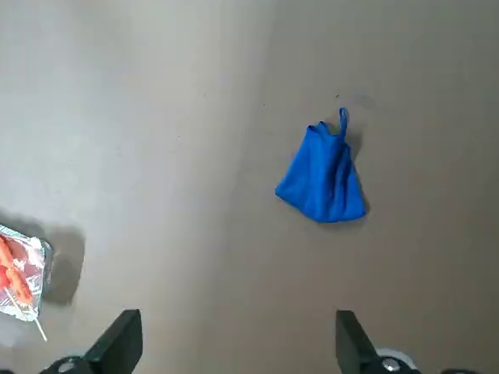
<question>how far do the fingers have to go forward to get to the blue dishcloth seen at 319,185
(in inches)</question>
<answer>roughly 16.0 inches</answer>
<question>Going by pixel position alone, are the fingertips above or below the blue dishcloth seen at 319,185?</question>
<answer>below</answer>
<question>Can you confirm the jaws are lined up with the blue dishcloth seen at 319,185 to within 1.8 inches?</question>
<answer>no</answer>
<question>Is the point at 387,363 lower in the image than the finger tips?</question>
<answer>yes</answer>
